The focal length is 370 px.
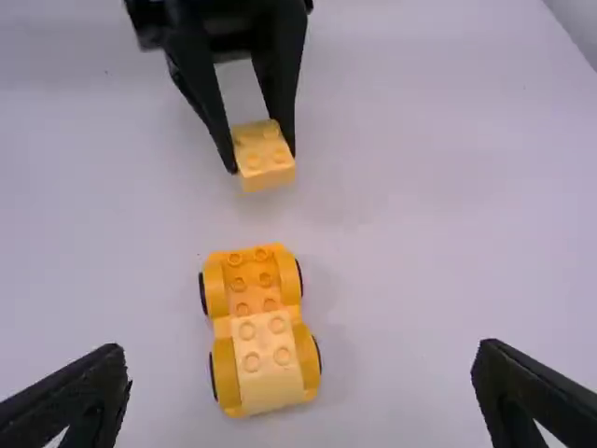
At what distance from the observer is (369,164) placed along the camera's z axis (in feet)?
0.99

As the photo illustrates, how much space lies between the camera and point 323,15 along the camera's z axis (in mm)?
385

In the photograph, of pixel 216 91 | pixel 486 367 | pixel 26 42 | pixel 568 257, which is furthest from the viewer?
pixel 26 42

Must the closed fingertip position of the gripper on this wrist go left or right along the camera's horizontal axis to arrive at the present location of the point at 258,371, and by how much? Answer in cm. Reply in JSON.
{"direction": "left", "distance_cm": 2.1}

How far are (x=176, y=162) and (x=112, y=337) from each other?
0.13 metres

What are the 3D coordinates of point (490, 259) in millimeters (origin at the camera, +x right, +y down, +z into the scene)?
(145, 23, 276)

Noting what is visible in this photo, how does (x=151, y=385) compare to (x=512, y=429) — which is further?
(x=151, y=385)

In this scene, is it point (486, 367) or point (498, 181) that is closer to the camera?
point (486, 367)

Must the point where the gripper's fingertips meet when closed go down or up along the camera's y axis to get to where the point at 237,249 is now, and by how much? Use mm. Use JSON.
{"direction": "up", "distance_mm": 20}

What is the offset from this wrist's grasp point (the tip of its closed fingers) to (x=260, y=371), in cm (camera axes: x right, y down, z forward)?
(-2.0, 3.7, 8.8)

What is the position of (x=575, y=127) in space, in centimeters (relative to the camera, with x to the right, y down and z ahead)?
(27.4, -10.0, 36.0)

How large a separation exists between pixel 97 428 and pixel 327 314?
6.74 inches

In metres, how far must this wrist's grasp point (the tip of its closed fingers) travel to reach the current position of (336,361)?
0.14

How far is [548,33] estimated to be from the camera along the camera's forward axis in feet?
1.41

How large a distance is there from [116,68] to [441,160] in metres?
0.29

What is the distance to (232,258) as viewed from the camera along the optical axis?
0.23 meters

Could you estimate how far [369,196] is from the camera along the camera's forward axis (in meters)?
0.29

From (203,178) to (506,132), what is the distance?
28.1 cm

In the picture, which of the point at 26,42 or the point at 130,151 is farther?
the point at 26,42

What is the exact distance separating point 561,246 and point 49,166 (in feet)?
1.30

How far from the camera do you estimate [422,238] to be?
27.6 centimetres

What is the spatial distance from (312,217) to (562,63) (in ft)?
1.19

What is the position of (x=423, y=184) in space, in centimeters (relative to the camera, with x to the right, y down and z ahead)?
(10.2, -3.6, 30.0)

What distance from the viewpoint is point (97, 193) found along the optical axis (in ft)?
0.84

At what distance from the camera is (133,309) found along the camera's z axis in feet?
0.74

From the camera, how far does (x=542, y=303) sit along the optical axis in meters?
0.27

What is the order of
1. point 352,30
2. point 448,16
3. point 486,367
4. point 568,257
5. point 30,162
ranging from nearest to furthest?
point 486,367 < point 30,162 < point 568,257 < point 352,30 < point 448,16
